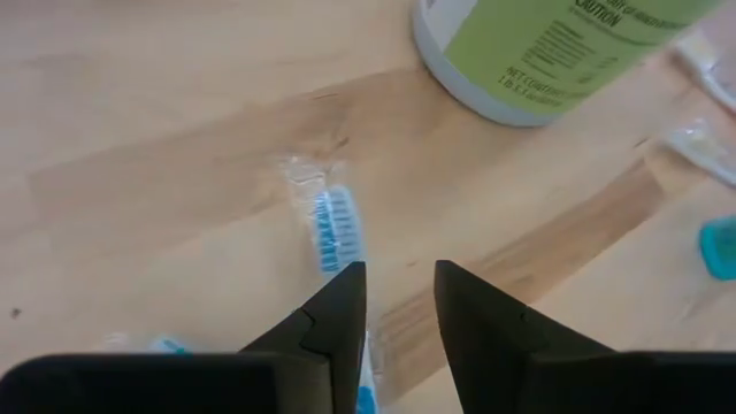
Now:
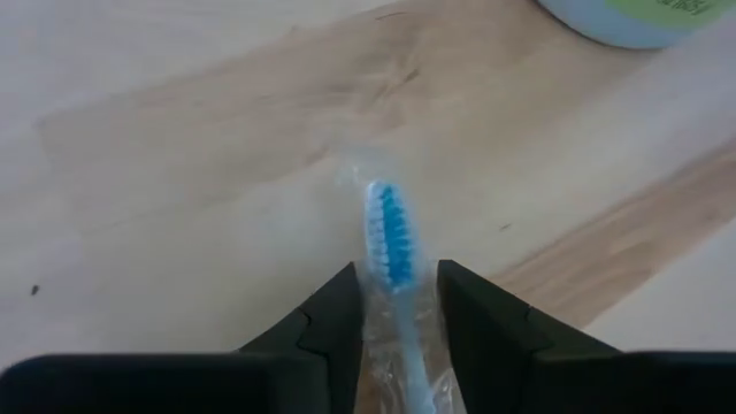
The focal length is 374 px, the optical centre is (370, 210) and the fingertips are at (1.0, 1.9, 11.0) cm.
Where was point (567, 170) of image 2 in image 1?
[470, 216]
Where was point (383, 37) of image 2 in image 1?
[319, 113]
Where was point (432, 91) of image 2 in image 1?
[360, 154]
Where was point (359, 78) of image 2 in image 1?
[298, 144]
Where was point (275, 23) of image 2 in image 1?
[234, 100]
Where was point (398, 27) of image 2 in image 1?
[332, 105]
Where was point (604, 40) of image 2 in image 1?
[495, 119]
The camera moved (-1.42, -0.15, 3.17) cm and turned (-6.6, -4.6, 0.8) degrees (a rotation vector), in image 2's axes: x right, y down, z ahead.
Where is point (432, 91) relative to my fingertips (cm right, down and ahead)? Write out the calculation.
In image 1: (360, 154)
Lens distortion: small
Corrected for the turn = (360, 154) rotated by (6.6, 4.6, -0.8) degrees = (389, 109)
Shift in x = 389 - 432 = -43 px
Pixels from centre = 389 - 370 = 19 px
Depth = (focal length * move right - pixels from centre * move ahead) / shift = (374 * (-1.42) - 19 * 3.17) / (-43) = (-531.08 - 60.23) / (-43) = -591.31 / (-43) = 13.8 cm
Right of the camera = (x - centre x) * depth / focal length = (432 - 370) * 13.8 / 374 = 2.3 cm
Down from the camera = (y - centre y) * depth / focal length = (91 - 210) * 13.8 / 374 = -4.4 cm
From the fingertips = (right, down, depth) - fingertips = (2.3, -4.4, 13.8) - (1.0, 1.9, 11.0) = (1.3, -6.3, 2.8) cm
Between the fingers? no
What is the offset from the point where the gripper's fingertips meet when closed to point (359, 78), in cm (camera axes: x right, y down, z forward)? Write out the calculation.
In image 1: (298, 144)
Lens distortion: small
Corrected for the turn = (298, 144) rotated by (6.6, 4.6, -0.8) degrees = (326, 100)
Shift in x = 326 - 359 = -33 px
Pixels from centre = 326 - 370 = -44 px
Depth = (focal length * move right - pixels from centre * move ahead) / shift = (374 * (-1.42) - (-44) * 3.17) / (-33) = (-531.08 - (-139.48)) / (-33) = -391.6 / (-33) = 11.9 cm
Right of the camera = (x - centre x) * depth / focal length = (359 - 370) * 11.9 / 374 = -0.4 cm
Down from the camera = (y - centre y) * depth / focal length = (78 - 210) * 11.9 / 374 = -4.2 cm
From the fingertips = (right, down, depth) - fingertips = (-0.4, -4.2, 11.9) - (1.0, 1.9, 11.0) = (-1.4, -6.1, 0.9) cm
Between the fingers? no
